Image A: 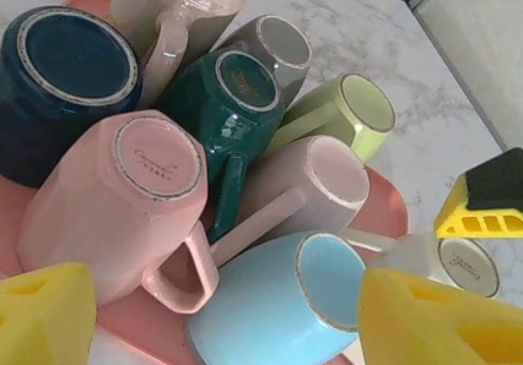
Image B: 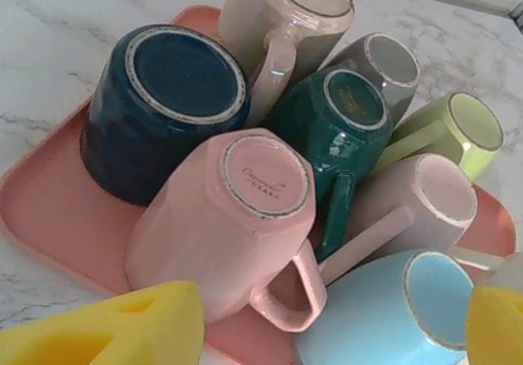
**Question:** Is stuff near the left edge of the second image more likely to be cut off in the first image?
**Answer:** Yes.

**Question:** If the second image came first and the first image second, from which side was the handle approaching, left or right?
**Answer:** Right.

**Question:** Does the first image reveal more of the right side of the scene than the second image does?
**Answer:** Yes.

